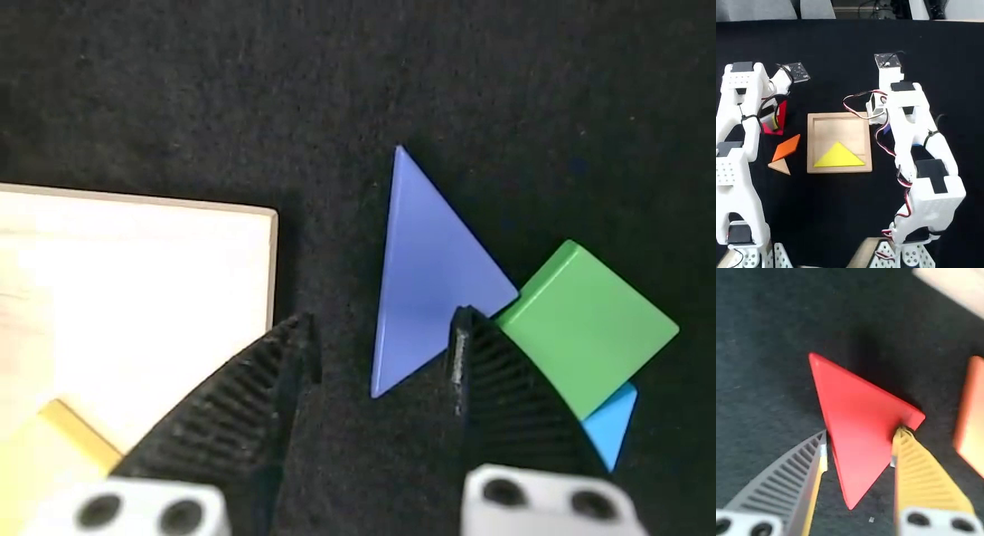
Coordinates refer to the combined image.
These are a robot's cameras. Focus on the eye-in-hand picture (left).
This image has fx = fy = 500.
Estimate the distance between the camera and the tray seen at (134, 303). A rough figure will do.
About 14 cm.

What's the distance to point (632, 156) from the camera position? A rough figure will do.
About 12 cm.

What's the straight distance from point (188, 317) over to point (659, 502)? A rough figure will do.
About 15 cm.

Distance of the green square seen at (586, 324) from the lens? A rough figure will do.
About 13 cm.

